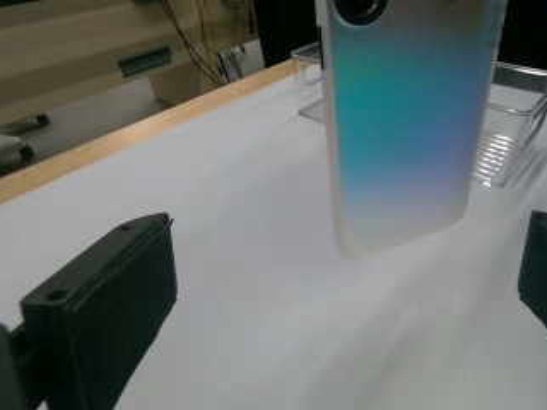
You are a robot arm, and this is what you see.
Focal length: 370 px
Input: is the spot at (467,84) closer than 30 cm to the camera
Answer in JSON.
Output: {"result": true}
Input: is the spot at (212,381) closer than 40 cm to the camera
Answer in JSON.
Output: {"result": true}
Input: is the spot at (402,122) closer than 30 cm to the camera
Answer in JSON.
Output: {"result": true}
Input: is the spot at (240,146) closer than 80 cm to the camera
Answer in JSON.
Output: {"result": true}
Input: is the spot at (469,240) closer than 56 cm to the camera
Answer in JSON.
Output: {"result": true}
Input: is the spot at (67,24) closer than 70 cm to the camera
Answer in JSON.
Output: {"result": false}
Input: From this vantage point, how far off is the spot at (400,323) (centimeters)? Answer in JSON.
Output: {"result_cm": 22.2}
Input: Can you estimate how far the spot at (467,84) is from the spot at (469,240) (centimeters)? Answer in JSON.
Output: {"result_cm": 15.9}
